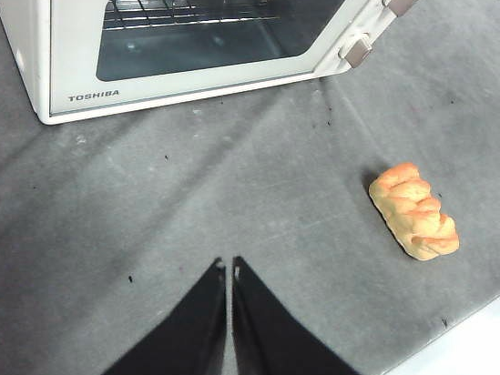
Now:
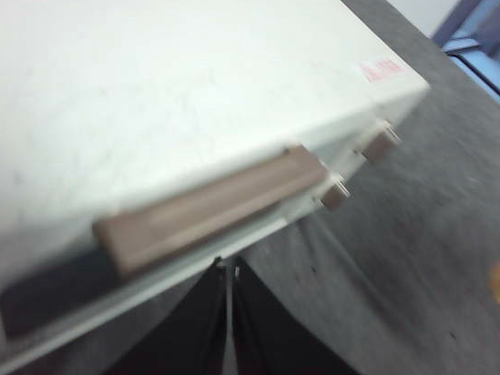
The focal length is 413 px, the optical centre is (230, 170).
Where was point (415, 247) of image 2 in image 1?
[421, 128]
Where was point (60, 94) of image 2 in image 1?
out of view
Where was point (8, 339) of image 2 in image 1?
[96, 76]
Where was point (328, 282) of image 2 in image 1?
[339, 134]
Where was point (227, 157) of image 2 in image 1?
out of view
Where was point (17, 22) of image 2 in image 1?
out of view
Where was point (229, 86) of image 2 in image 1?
out of view
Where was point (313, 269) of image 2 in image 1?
[328, 123]
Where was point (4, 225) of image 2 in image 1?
out of view
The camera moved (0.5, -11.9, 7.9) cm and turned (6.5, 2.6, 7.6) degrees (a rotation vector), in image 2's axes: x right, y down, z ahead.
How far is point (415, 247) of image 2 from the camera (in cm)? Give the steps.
Match in image 1: (421, 128)
Lens distortion: small
With the camera's turn undone = (421, 128) rotated by (-6.5, -2.6, -7.6) degrees = (393, 152)
Parallax in y = 152 − 247 = -95 px
Pixels from centre = 152 − 170 = -18 px
Depth = (focal length × move down − pixels from centre × move ahead) / parallax = (413 × (-11.9) − (-18) × 7.9) / (-95) = (-4914.7 − (-142.2)) / (-95) = -4772.5 / (-95) = 50.2 cm
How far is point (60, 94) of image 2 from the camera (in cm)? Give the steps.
Match in image 1: out of view, so can't triangulate
Depth by eye ≈ 19.7 cm
